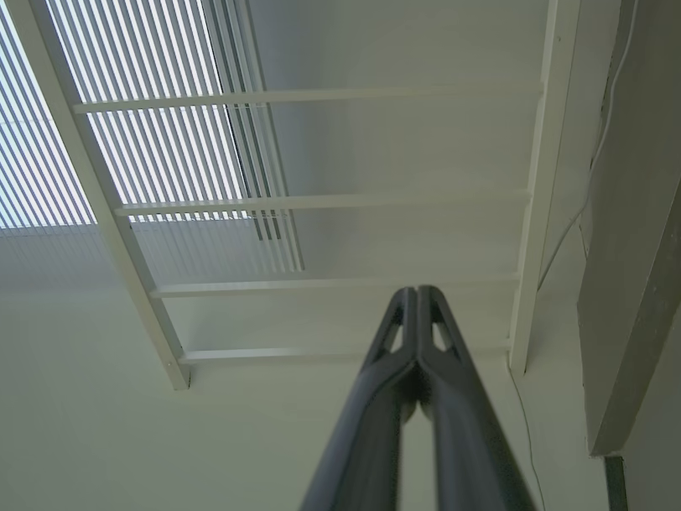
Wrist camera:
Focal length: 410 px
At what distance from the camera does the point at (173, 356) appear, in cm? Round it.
111
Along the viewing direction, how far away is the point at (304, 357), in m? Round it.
1.10
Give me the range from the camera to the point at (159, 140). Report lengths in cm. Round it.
92
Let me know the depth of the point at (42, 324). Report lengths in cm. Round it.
130
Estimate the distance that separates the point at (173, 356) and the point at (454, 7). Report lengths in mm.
1053
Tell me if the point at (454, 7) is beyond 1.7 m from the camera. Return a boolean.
False
